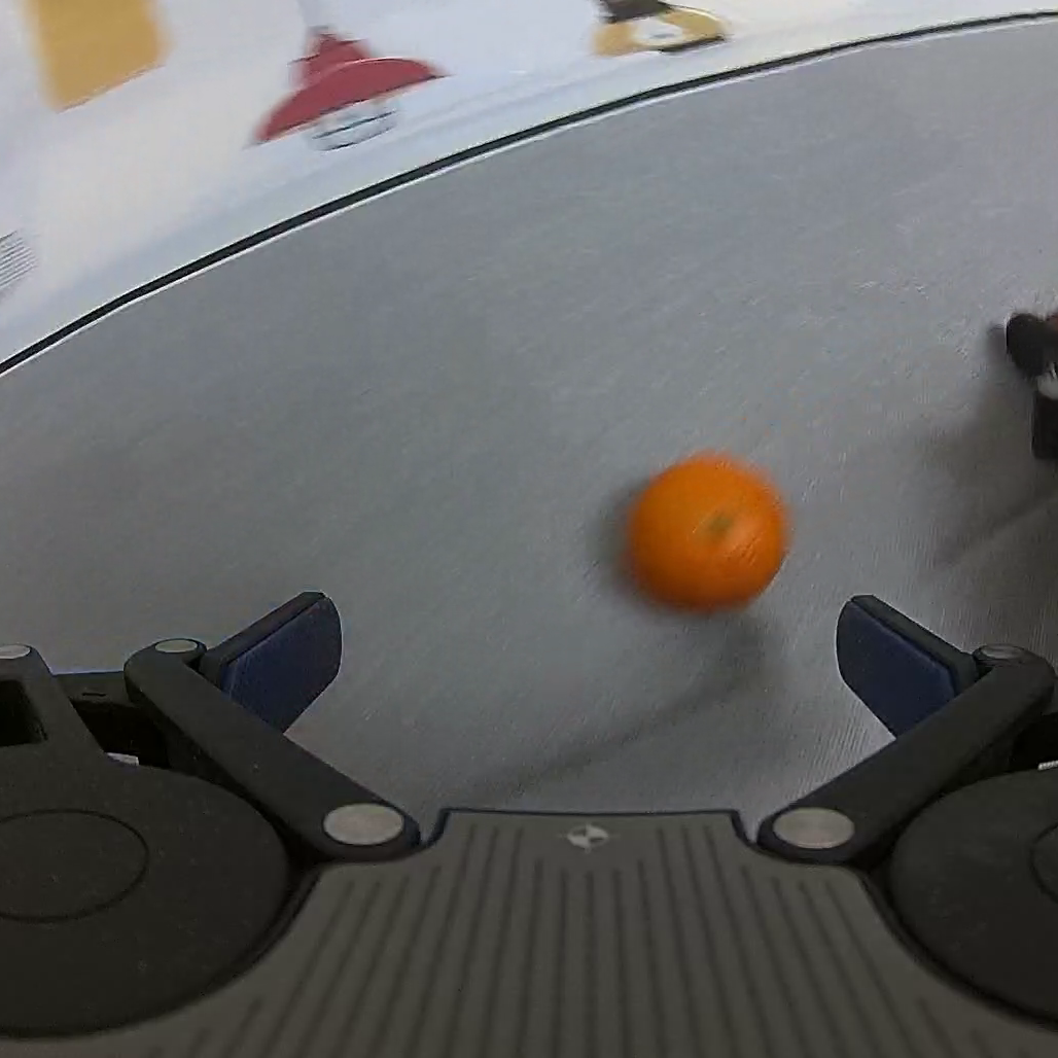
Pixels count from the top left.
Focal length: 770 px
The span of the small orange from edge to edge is 3.8 cm.
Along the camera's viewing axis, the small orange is 17.2 cm out.
